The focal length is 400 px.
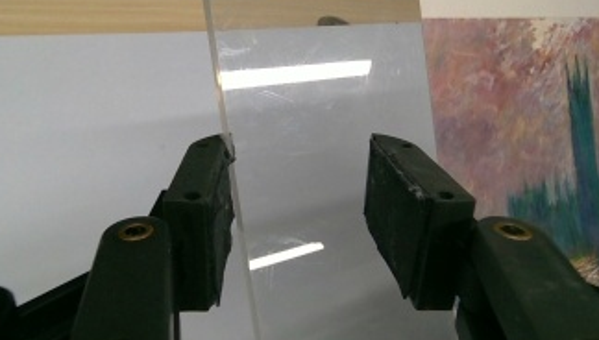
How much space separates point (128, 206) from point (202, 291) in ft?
0.56

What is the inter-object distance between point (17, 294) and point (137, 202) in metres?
0.07

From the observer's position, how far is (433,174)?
0.09 m

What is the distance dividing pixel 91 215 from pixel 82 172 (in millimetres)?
29

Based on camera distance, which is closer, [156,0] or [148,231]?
[148,231]

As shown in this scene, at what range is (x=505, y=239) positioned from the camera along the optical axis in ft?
0.24

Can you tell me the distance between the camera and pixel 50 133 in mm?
236

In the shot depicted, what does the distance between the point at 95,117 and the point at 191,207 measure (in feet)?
0.70

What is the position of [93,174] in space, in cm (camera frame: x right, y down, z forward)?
(-12.4, 0.3, 23.3)

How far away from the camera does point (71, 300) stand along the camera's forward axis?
6.6 centimetres

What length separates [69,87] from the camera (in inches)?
10.14

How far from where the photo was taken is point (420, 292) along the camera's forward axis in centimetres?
8.5

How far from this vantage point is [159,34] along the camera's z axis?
1.030 feet

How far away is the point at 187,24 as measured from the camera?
1.179ft

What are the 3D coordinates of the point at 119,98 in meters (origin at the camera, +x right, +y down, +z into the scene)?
(-0.124, -0.049, 0.267)

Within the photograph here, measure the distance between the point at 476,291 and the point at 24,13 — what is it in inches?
14.40

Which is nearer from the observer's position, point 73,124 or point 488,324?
point 488,324

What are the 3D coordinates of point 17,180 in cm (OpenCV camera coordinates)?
(-15.9, 0.6, 21.5)

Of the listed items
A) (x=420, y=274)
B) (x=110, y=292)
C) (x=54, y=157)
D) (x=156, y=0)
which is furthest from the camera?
(x=156, y=0)

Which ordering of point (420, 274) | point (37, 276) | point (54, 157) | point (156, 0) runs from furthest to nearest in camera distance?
point (156, 0), point (54, 157), point (37, 276), point (420, 274)

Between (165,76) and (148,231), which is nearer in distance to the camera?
(148,231)

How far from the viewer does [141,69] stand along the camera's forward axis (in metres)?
0.29

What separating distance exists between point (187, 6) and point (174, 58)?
97mm
